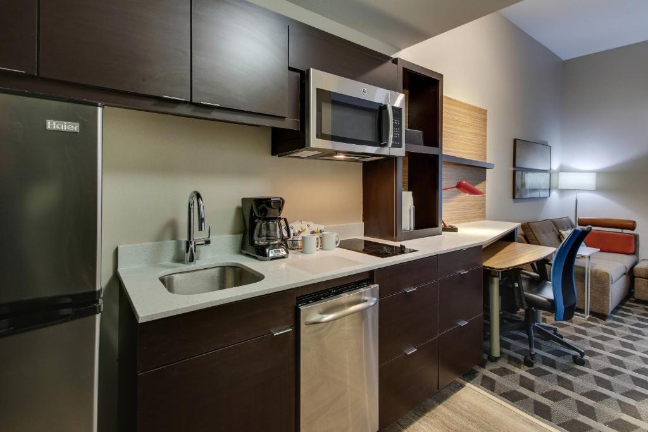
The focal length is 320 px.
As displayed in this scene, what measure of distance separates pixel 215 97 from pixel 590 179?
5472 mm

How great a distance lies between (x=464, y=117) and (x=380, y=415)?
281 cm

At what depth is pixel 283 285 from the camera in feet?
3.91

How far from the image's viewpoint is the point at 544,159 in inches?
183

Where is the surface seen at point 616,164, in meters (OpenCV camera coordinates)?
(4.30, -0.75, 4.64)

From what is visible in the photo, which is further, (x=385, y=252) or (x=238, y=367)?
(x=385, y=252)

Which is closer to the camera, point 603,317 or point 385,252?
point 385,252

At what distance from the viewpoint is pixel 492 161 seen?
144 inches

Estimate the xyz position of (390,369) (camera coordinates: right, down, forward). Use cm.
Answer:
(34, 78, 161)

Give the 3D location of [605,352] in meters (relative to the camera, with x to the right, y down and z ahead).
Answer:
(2.23, 1.08, 2.51)

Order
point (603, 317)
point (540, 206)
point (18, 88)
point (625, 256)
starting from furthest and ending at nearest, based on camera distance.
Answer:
point (540, 206) → point (625, 256) → point (603, 317) → point (18, 88)

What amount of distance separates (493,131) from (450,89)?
98 cm

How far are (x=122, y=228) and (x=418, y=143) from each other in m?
1.87

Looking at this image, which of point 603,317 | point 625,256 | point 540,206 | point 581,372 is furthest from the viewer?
point 540,206

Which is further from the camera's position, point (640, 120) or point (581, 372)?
point (640, 120)

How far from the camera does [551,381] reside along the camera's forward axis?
2.12m

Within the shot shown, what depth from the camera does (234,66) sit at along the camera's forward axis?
1345mm

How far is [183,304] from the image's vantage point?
983 millimetres

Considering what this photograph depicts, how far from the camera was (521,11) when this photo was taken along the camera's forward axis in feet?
12.1

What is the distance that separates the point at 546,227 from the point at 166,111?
4.38 metres

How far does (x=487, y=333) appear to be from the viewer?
9.04ft

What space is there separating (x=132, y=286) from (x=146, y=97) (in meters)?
0.71

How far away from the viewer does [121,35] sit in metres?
1.10
